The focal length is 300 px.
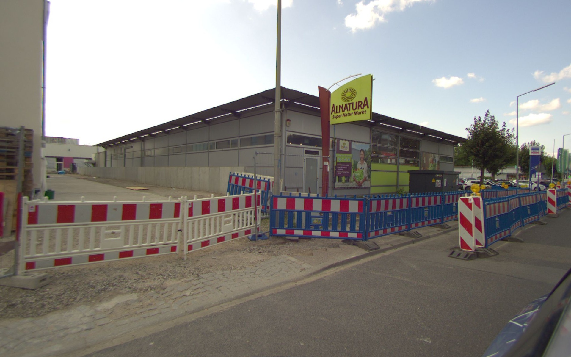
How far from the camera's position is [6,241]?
5.43m

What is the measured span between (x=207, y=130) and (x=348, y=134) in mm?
9486

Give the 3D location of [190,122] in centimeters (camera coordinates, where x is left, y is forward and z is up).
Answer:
(659, 2143, 369)

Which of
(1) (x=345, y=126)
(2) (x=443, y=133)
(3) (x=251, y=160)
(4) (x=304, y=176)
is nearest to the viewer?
(4) (x=304, y=176)

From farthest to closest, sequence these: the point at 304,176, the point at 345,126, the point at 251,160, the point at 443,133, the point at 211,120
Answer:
1. the point at 443,133
2. the point at 211,120
3. the point at 345,126
4. the point at 251,160
5. the point at 304,176

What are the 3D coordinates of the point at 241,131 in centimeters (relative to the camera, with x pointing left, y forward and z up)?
(229, 1690, 239)

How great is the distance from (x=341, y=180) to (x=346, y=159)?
1.28 meters

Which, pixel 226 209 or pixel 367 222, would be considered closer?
pixel 226 209

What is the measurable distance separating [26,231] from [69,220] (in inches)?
18.4

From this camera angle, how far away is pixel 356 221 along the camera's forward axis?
9747mm

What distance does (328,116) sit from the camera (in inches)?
510

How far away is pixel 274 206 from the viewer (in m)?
6.71

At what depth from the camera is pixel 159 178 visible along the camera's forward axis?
19372 mm

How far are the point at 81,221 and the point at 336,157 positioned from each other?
1397cm

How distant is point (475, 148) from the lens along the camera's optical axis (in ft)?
81.7

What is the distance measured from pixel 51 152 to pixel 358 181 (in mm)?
62650

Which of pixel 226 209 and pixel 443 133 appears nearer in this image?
pixel 226 209

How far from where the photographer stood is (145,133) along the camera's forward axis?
27936mm

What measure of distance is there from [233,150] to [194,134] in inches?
222

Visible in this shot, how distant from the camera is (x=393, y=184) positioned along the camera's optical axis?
21218 mm

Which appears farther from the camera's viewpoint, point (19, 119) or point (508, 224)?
point (19, 119)

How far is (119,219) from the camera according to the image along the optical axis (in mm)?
4557

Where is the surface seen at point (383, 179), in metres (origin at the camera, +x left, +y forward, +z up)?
(-7.06, 20.37, -0.32)
